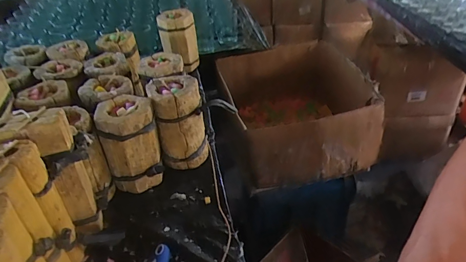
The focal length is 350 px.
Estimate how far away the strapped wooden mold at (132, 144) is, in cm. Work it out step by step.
Edges: (117, 96), (141, 193)
Actual span ~ 17.7 cm
Span in the image = sqrt((141 - 117)**2 + (193 - 96)**2) = 100 px
Depth = focal length * actual span / span in the image = 350 * 17.7 / 100 = 62.0 cm
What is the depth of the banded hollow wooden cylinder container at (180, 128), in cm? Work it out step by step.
Edges: (169, 76), (189, 169)
Actual span ~ 18.0 cm
Span in the image = sqrt((189 - 169)**2 + (169 - 76)**2) = 95 px
Depth = focal length * actual span / span in the image = 350 * 18.0 / 95 = 66.3 cm
